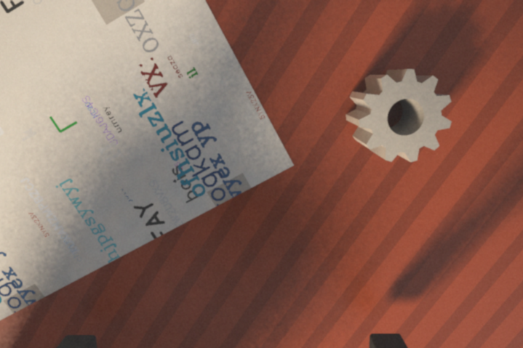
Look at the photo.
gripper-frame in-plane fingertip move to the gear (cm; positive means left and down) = (-6, -8)
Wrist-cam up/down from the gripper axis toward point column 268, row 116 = up
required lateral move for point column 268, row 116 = right
